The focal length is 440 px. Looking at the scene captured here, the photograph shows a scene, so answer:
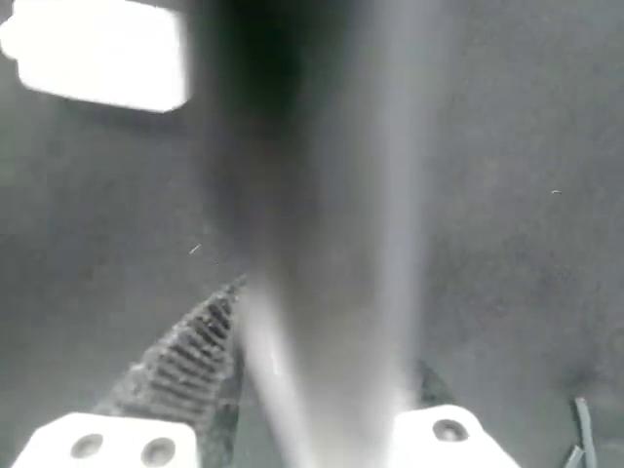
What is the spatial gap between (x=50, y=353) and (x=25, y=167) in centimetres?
8.0

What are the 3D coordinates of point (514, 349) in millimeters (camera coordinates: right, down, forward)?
(93, 55, 199)

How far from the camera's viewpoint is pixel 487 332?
0.196 metres

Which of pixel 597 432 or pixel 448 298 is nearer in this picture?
pixel 448 298

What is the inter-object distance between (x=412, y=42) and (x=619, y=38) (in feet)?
0.254

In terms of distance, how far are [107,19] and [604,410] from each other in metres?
0.270

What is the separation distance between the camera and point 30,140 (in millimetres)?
161

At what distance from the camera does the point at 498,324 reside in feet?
0.639

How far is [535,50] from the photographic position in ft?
0.524

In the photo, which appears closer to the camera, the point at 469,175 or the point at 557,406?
the point at 469,175

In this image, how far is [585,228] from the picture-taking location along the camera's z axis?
18.2 cm

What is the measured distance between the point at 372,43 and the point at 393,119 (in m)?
0.026

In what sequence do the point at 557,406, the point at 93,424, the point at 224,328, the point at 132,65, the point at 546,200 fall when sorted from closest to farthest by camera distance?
the point at 93,424
the point at 224,328
the point at 132,65
the point at 546,200
the point at 557,406

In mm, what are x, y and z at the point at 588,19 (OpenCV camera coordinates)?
(100, -74, 157)

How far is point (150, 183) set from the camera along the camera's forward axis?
0.168 metres

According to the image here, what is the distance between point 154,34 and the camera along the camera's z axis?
15.1 cm

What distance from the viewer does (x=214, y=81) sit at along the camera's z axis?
147mm

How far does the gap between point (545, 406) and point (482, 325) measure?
0.189ft

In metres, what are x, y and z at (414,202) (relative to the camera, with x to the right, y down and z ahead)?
(0.043, -0.010, 0.174)

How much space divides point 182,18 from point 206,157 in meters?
0.046

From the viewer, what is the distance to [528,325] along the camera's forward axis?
196 millimetres

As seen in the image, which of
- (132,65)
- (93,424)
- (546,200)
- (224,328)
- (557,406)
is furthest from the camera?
(557,406)

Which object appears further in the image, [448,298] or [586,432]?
[586,432]
